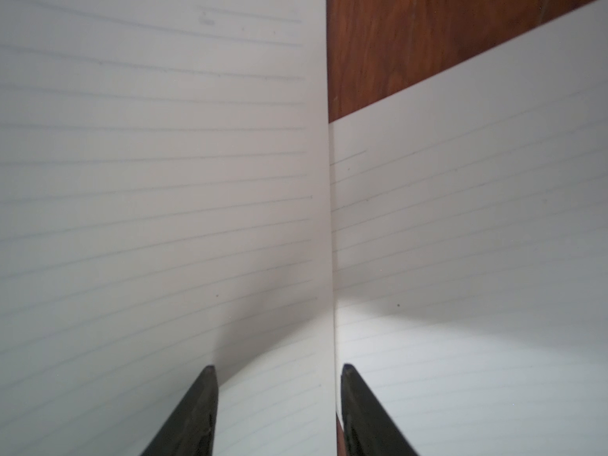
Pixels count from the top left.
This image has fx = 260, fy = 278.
Would the left-right distance between the page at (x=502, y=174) and the notebook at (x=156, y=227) start shrinking if the page rolled toward the left of the picture? Answer: yes
Which direction, right or left from the camera's perspective, does the page travel if someone pushes it directly toward the notebook? Answer: left
